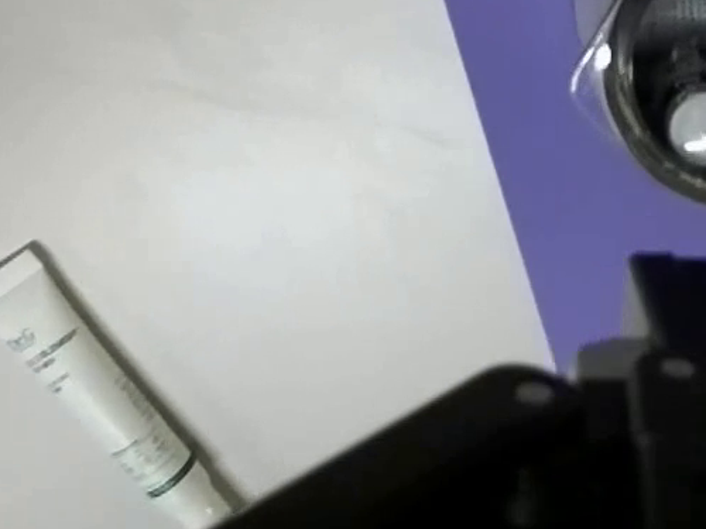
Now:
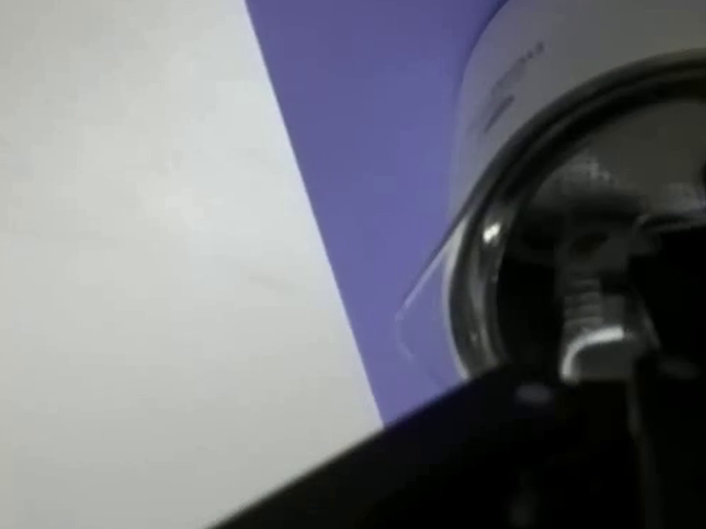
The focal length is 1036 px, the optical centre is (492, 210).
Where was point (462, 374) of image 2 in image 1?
[608, 121]
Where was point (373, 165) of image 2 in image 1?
[510, 44]
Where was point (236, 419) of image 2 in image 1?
[407, 253]
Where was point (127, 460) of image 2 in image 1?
[325, 290]
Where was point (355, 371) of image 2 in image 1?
[502, 219]
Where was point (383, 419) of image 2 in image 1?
[518, 247]
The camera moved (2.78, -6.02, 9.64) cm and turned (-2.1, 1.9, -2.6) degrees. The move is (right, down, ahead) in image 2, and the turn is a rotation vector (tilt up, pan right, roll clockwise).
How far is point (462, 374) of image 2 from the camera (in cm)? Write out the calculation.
In image 1: (608, 121)
Lens distortion: small
Corrected for the turn = (608, 121) rotated by (2.1, -1.9, 2.6) degrees = (578, 88)
Disparity in y = 88 - 374 = -286 px
Pixels from centre = 88 - 210 = -122 px
Depth = (focal length × move down - pixels from centre × move ahead) / disparity = (1036 × (-6.02) - (-122) × 9.64) / (-286) = (-6236.72 - (-1176.08)) / (-286) = -5060.64 / (-286) = 17.7 cm
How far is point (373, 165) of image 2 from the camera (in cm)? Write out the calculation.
In image 1: (510, 44)
Lens distortion: small
Corrected for the turn = (510, 44) rotated by (2.1, -1.9, 2.6) degrees = (484, 5)
Disparity in y = 5 - 165 = -160 px
Pixels from centre = 5 - 210 = -205 px
Depth = (focal length × move down - pixels from centre × move ahead) / disparity = (1036 × (-6.02) - (-205) × 9.64) / (-160) = (-6236.72 - (-1976.2)) / (-160) = -4260.52 / (-160) = 26.6 cm
